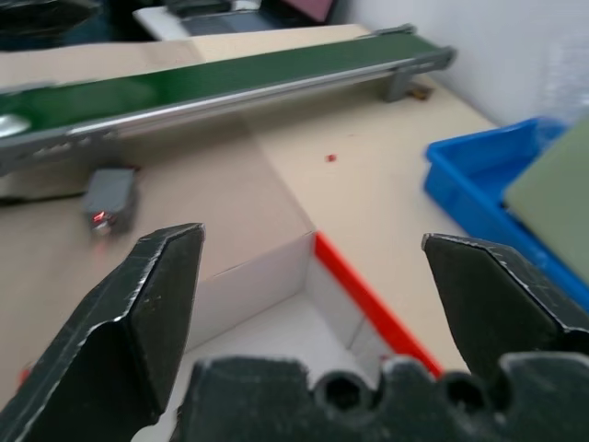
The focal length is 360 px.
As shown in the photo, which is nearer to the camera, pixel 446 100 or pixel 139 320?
pixel 139 320

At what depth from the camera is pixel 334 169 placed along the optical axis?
0.47m

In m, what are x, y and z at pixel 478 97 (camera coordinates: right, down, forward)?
(0.316, -0.208, 0.608)

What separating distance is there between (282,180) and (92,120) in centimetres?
21.6

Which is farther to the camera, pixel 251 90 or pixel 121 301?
pixel 251 90

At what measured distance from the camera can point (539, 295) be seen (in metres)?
0.06

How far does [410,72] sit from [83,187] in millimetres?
503

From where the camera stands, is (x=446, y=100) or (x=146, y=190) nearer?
(x=146, y=190)

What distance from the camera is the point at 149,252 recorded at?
7.2cm

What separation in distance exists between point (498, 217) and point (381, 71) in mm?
300

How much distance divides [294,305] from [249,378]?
0.29 m

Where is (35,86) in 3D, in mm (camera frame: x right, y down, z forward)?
(-281, -148, 395)

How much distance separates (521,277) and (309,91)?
468 mm

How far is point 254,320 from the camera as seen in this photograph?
31.9 centimetres

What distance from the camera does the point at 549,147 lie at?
0.33m

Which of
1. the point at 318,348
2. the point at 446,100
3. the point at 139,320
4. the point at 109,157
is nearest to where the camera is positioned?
the point at 139,320

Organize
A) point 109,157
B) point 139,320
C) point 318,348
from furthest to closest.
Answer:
point 109,157 > point 318,348 > point 139,320

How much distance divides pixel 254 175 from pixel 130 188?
0.477ft

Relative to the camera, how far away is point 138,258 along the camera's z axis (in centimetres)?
7.1

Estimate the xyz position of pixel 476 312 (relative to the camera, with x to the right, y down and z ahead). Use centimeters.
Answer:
(4.1, 2.0, 7.9)

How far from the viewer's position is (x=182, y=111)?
409 millimetres

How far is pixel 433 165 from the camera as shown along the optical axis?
0.43 m

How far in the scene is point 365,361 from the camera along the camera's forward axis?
29.3 cm
